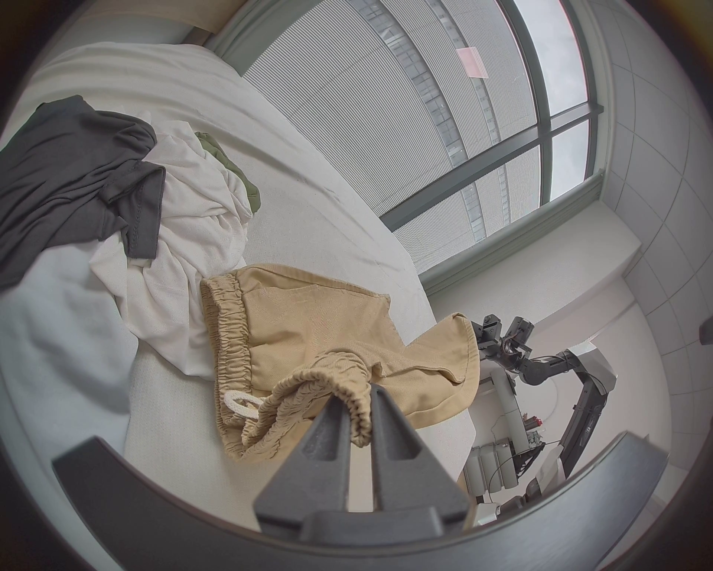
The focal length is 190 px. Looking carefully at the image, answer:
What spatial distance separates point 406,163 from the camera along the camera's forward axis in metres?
1.147

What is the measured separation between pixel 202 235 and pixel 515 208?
2155 millimetres

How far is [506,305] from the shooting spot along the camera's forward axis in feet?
5.348

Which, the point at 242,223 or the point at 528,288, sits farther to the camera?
the point at 528,288

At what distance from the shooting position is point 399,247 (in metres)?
1.309

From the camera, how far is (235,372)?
0.448 ft

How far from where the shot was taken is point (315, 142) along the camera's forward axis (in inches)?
36.74

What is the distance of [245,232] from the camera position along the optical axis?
24.1cm

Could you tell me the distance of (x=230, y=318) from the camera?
5.66 inches

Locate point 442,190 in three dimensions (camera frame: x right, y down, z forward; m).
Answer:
(0.621, -0.686, 1.232)

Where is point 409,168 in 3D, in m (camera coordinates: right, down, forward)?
(0.369, -0.811, 1.176)

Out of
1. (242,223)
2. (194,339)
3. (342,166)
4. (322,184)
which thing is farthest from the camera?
(342,166)

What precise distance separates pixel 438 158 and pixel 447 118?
0.289 metres

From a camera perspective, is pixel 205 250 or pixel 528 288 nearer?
pixel 205 250

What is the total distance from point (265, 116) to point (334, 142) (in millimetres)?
561

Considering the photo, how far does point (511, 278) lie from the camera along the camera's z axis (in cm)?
166.8

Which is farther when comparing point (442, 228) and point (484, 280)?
point (484, 280)

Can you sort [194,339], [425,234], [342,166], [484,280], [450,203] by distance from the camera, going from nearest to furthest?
[194,339] < [342,166] < [450,203] < [425,234] < [484,280]

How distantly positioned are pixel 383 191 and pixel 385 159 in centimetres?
23.5

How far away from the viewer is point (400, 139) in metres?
1.008

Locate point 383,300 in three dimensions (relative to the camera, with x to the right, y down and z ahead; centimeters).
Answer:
(7.4, 3.8, 51.7)

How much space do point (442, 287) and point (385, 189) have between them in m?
1.224

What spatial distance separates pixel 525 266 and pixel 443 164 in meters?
1.398
